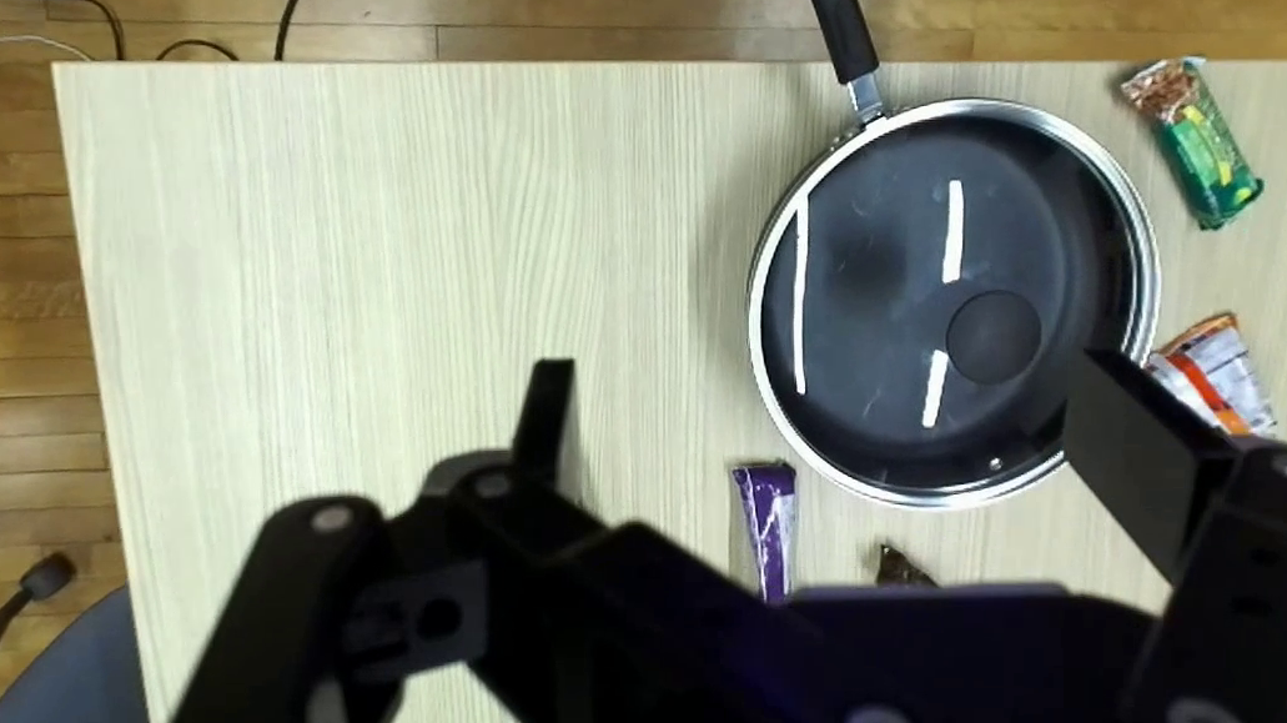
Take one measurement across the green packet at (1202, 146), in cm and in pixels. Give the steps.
True size ≈ 12.1 cm
Opposite edges: (1153, 64), (1241, 211)
Apparent size = √((1241 − 1153)² + (211 − 64)²) = 171 px
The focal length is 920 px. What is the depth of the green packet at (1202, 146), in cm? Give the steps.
Distance from the camera = focal length × true size ÷ apparent size = 920 × 12.1 ÷ 171 = 65.1 cm
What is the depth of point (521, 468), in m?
0.12
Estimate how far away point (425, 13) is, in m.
1.30
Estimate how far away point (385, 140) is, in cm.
59.6
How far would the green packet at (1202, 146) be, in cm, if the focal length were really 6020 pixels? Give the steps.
Distance from the camera = focal length × true size ÷ apparent size = 6020 × 12.1 ÷ 171 = 426.0 cm
